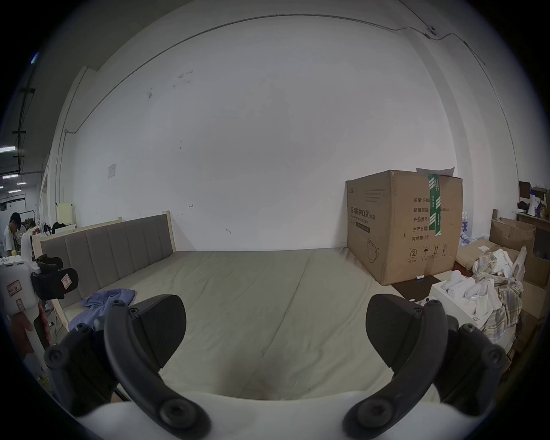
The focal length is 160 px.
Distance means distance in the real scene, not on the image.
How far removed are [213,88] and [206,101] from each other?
0.149 m

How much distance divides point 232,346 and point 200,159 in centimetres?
130.4

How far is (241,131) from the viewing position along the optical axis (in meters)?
1.138

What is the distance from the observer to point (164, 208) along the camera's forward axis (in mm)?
1302

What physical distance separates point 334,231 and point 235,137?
1.054 metres

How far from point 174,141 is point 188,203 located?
0.606 m

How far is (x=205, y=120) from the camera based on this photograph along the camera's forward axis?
1149mm

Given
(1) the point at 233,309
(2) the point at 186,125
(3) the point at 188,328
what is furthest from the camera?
(2) the point at 186,125

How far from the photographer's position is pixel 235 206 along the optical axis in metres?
1.229

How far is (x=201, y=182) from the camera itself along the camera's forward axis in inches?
48.48

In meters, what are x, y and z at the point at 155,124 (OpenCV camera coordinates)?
(-1.230, -0.981, 1.185)

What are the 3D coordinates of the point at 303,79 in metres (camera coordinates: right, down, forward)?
(0.237, -1.176, 1.012)

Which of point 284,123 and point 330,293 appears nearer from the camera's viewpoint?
point 330,293

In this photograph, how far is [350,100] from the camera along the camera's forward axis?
996 mm

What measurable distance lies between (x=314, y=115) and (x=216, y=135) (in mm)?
788

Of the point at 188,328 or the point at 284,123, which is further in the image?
the point at 284,123

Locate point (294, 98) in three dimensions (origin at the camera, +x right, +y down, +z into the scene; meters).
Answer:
(0.155, -0.959, 1.053)

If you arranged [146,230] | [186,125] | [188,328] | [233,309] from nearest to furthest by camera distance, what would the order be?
1. [188,328]
2. [233,309]
3. [146,230]
4. [186,125]

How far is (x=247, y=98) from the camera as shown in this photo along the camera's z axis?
1.089 m

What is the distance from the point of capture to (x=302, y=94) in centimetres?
103.9

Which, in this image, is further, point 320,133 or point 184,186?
point 184,186

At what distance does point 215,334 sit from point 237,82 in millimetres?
1701

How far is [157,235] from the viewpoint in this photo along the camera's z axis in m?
1.108
